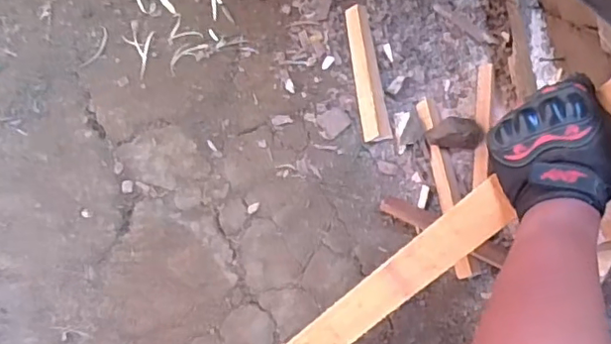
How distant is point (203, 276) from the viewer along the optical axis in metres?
0.731

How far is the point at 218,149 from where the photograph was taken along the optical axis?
76.3cm

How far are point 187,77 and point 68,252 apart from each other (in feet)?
0.853

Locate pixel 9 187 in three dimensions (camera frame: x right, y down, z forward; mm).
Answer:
(-370, 20, 801)

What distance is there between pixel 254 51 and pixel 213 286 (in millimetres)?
305

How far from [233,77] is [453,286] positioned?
387mm

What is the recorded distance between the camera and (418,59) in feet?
2.436

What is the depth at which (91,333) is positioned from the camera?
734 millimetres

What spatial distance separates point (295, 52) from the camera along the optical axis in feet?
2.542

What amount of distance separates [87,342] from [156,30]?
15.84 inches

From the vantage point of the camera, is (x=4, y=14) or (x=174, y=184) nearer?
(x=174, y=184)

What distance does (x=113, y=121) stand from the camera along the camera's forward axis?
0.795m

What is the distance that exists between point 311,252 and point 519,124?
33.5 cm

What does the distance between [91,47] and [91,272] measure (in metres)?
0.299

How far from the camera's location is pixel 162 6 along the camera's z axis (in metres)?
0.816

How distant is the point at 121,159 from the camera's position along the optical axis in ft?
2.565

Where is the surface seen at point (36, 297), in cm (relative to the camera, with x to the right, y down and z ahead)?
(-31.9, 15.1, 75.5)

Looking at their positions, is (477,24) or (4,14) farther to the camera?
(4,14)

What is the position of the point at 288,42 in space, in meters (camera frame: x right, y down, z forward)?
(-0.020, -0.171, 0.780)

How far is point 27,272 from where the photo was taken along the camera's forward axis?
764 mm
